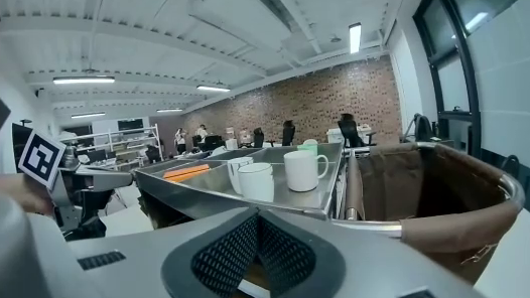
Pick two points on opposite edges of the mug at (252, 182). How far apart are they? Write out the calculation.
Real size ~ 7.3 cm
Opposite edges: (239, 182), (273, 182)
Apparent size = 273 - 239 = 34 px
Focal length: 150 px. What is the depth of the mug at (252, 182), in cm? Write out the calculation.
Depth = focal length * real size / apparent size = 150 * 7.3 / 34 = 32.2 cm
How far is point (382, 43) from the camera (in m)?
2.64
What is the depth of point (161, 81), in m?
3.47
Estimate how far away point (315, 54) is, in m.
3.42
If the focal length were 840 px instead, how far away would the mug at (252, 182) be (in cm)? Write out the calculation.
Depth = focal length * real size / apparent size = 840 * 7.3 / 34 = 180.4 cm
